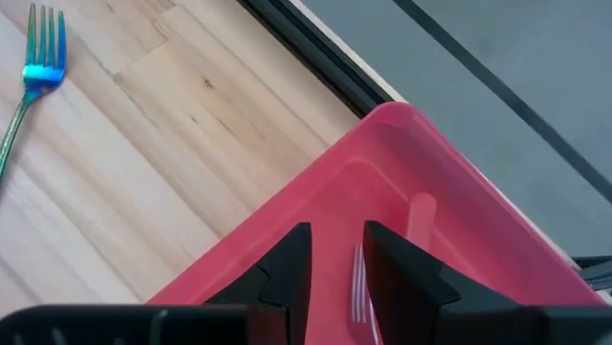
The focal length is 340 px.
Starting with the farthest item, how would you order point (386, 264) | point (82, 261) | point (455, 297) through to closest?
point (82, 261), point (386, 264), point (455, 297)

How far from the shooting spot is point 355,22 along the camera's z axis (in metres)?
1.35

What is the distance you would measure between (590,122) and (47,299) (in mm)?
1850

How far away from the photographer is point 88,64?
234mm

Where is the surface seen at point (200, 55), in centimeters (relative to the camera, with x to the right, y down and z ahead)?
(-7.7, -8.6, 25.0)

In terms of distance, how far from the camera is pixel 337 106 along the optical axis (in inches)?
10.13

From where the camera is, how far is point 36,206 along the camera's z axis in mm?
203

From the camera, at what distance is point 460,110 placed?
51.87 inches

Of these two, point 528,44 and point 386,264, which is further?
point 528,44

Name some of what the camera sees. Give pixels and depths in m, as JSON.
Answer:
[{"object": "red-handled fork", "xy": [359, 289], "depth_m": 0.220}]

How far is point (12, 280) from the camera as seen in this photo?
0.623 feet

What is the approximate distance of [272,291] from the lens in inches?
2.45

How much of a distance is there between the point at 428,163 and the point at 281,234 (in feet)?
0.34

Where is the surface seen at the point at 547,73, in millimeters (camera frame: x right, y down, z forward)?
(1045, -430, 1459)

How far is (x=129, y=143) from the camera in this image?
0.22 metres

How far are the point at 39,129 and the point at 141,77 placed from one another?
7.1 cm

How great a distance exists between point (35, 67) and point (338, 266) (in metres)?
0.23

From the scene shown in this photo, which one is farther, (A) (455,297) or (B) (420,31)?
(B) (420,31)
